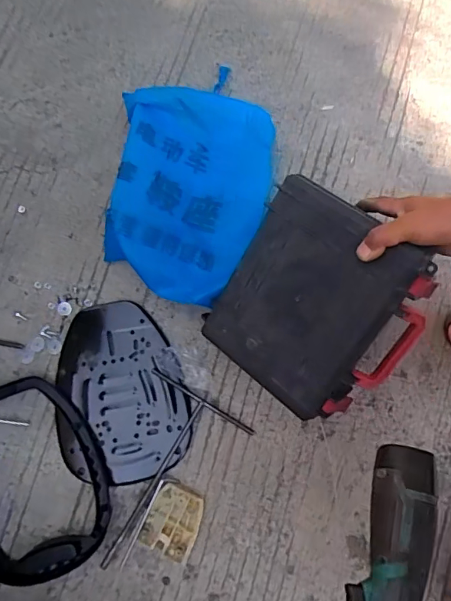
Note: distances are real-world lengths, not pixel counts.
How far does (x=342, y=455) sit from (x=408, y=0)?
874 mm

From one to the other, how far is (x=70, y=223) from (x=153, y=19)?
44.2 cm

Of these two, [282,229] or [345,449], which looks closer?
[282,229]

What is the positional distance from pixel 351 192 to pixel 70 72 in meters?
0.579

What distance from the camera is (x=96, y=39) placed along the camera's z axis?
2.857 feet

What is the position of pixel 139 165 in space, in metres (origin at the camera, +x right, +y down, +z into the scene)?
(-0.136, -0.215, 0.712)

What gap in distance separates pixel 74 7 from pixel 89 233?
0.461 metres

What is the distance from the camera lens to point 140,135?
0.729 m

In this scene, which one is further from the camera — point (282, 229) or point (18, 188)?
point (18, 188)

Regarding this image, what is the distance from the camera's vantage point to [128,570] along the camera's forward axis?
28.12 inches

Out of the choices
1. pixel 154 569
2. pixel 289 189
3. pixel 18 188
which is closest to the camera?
pixel 289 189

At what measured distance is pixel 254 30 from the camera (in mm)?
861

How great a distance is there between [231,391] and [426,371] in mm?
332

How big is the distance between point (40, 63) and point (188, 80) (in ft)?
0.936

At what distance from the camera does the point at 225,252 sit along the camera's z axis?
74.0cm

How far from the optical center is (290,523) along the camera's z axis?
28.49 inches

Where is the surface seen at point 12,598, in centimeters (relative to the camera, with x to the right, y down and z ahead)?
(-32.8, 46.0, 69.7)

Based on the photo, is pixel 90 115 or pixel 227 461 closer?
pixel 227 461

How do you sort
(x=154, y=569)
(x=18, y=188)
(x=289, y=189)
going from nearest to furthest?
1. (x=289, y=189)
2. (x=154, y=569)
3. (x=18, y=188)

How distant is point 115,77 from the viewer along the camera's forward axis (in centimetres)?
85.6

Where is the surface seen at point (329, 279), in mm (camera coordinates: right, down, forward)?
(134, -27, 580)

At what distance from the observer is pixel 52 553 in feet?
2.275

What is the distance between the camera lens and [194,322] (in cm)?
78.8
